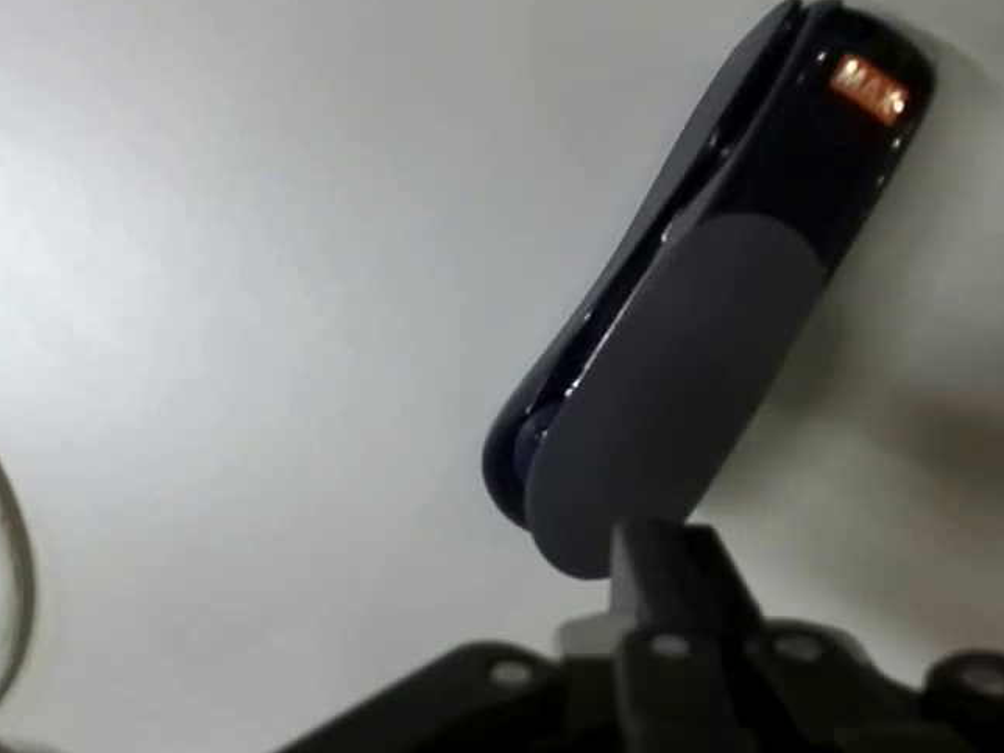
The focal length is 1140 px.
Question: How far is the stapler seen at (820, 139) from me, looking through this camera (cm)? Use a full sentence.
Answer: The estimated depth of the stapler seen at (820, 139) from the camera is 22 cm.

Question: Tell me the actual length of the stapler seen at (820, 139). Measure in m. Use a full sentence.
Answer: The object referred to as the stapler seen at (820, 139) is roughly 0.12 m long.

